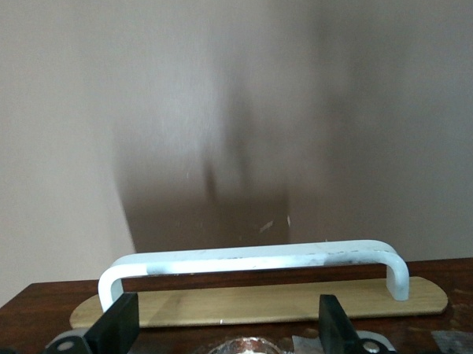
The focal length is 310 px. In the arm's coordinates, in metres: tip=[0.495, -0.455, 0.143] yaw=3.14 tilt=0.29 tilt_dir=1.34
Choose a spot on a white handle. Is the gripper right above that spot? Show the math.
White handle: pixel (253, 259)
Where the gripper would land: (247, 195)
Error right in the image ~ 0.014 m
Error up in the image ~ 0.025 m, ignoring height (the point only appears below the landing spot because of the viewpoint)
Image right, in the arm's axes = (cos(yaw), sin(yaw)) = (cos(3.14), sin(3.14)) = (-1.000, 0.002)
Image up, in the arm's axes = (-sin(yaw), cos(yaw)) = (-0.002, -1.000)
Move = error right * image right + error up * image up = 0.014 * (-1.000, 0.002) + 0.025 * (-0.002, -1.000) = (-0.014, -0.025) m
Goal = tip + move = (0.495, -0.455) + (-0.014, -0.025) = (0.481, -0.480) m
Distance to move = sqrt((-0.014)**2 + (-0.025)**2) = 0.029 m
Lined up (within 0.02 m)? 0.029 >= 0.02, so no
